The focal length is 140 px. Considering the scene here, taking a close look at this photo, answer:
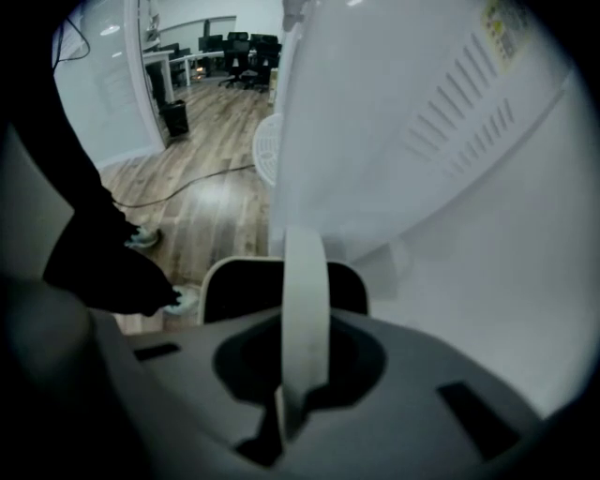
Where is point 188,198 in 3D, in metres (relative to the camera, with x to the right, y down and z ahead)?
(-0.564, -0.198, 0.587)

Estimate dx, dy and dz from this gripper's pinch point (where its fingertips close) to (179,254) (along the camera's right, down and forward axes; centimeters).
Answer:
(-49.0, 1.6, 36.4)

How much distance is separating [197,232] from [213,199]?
0.621 ft

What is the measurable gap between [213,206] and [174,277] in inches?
13.93

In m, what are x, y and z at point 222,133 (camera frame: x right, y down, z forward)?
(-0.624, -0.824, 0.885)

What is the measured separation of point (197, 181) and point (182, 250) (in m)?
0.402

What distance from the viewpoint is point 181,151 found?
28.49 inches

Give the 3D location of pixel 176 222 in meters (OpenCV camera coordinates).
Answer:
(-0.568, -0.069, 0.520)

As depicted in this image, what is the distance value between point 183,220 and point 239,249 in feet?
1.030

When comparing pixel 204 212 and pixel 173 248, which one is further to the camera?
pixel 204 212

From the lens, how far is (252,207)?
2.104 feet

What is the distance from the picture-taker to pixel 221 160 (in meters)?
0.743

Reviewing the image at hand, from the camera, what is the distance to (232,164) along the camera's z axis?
74.5cm

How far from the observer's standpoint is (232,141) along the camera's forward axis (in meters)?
0.855

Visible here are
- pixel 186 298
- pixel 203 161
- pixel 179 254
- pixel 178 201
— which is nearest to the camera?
pixel 186 298

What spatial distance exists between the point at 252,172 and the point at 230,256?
0.494 meters

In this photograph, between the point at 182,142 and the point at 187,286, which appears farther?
the point at 182,142

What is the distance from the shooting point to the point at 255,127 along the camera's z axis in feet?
3.292

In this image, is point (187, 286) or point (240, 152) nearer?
point (187, 286)

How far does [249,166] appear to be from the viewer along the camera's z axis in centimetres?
76.2

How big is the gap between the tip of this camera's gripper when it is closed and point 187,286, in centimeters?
52.7

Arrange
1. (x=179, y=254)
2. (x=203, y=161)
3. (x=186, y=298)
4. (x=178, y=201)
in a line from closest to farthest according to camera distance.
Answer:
(x=186, y=298) → (x=179, y=254) → (x=178, y=201) → (x=203, y=161)

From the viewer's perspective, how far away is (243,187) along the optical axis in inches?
26.77

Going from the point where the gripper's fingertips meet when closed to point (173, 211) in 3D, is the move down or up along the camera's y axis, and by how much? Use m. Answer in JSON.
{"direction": "up", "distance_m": 0.180}

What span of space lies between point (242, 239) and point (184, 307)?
33.6cm

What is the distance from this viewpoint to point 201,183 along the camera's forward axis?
640 mm
